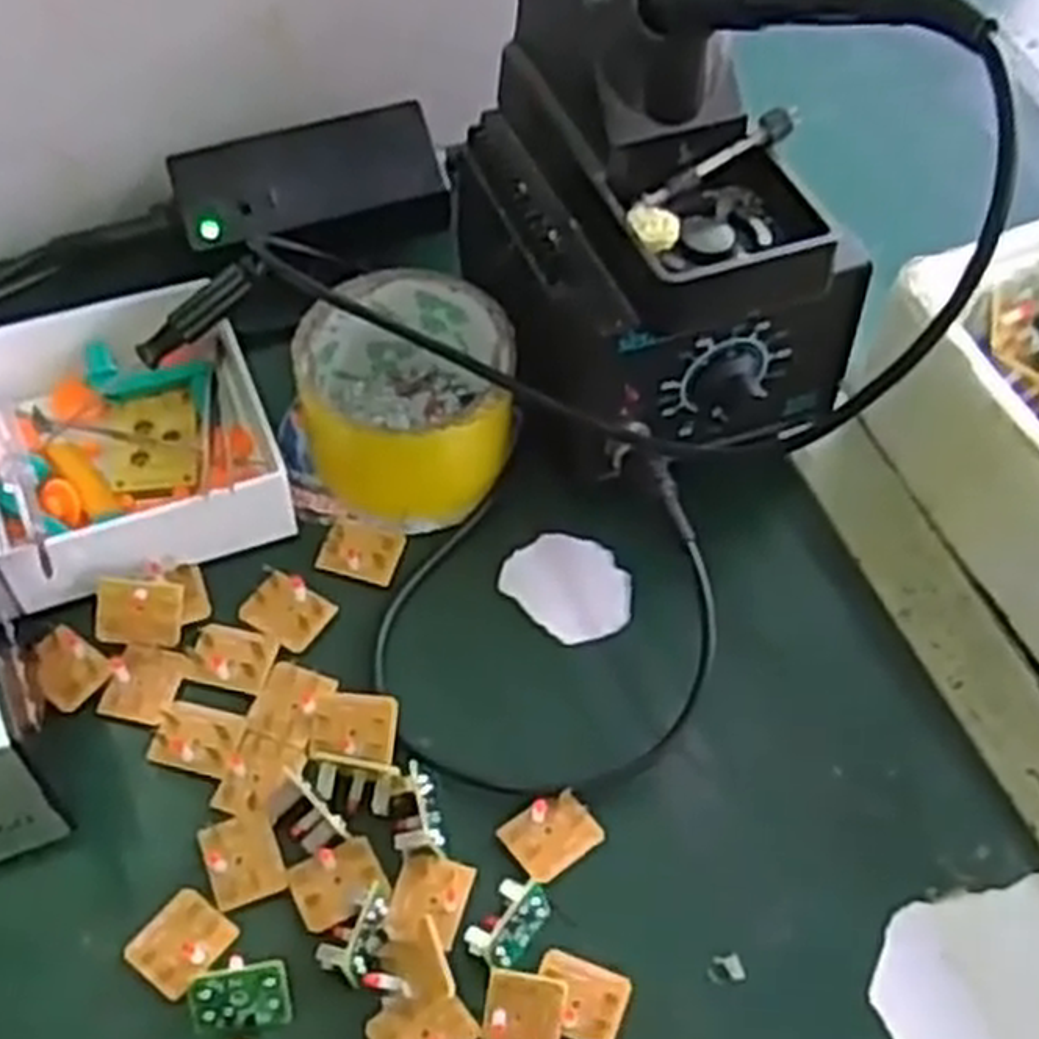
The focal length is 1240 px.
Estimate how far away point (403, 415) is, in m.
0.460
